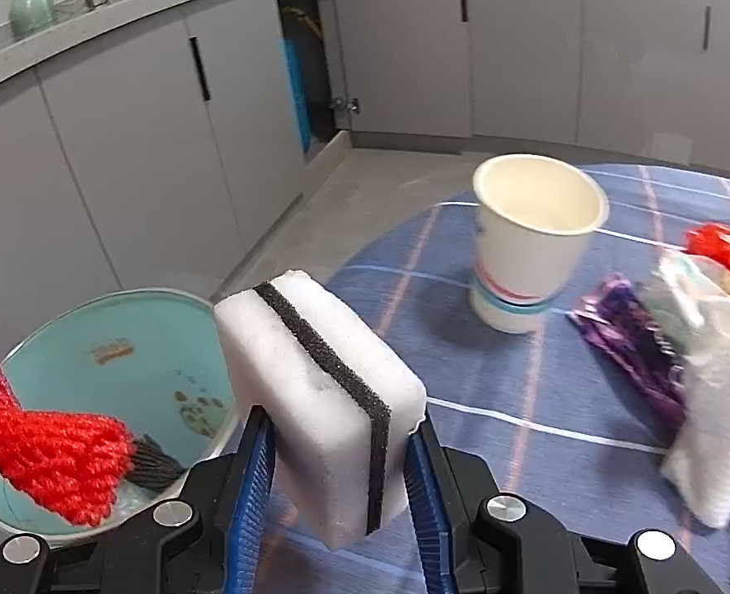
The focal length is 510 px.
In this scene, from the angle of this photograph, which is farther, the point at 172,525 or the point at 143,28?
the point at 143,28

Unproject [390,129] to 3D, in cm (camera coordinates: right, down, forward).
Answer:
(10.0, -63.0, 185.7)

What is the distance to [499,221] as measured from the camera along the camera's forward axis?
0.789 ft

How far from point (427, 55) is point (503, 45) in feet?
0.879

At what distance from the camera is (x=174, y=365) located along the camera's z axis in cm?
42.1

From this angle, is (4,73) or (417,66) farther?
(417,66)

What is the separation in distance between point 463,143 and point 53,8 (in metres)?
1.444

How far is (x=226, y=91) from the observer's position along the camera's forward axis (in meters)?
1.102

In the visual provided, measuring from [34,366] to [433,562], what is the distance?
397mm

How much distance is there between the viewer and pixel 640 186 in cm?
40.2

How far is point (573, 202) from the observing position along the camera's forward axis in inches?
10.37

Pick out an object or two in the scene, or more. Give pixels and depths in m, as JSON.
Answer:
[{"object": "blue checked tablecloth", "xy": [626, 484], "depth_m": 0.212}, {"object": "paper cup", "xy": [532, 244], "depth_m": 0.239}, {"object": "bin", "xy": [108, 351], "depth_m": 0.400}]

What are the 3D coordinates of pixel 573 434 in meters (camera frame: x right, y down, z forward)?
(0.107, 0.070, 0.238)

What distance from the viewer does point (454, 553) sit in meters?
0.072

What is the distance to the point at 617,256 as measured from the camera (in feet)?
1.110

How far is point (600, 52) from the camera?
1.405 m

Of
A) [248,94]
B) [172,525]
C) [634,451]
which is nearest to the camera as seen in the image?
[172,525]

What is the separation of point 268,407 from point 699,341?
18.4cm
